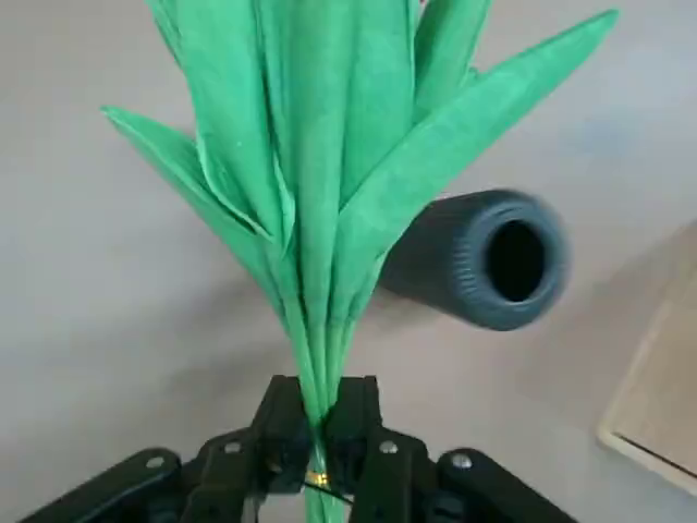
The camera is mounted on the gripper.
Prompt: Which object, the surface at (526, 163) or the surface at (80, 93), has more distance to the camera? Tell me briefly.
Response: The more distant is the surface at (526, 163).

Prompt: Tell me how far into the scene the surface at (43, 433) sits, measured from the camera. In cm, please. Tell me briefly.
Response: Roughly 38.0 centimetres.

Prompt: Distance from camera: which is greater, the surface at (673, 444) or the surface at (43, 448)? Tell me briefly.
Response: The surface at (673, 444).

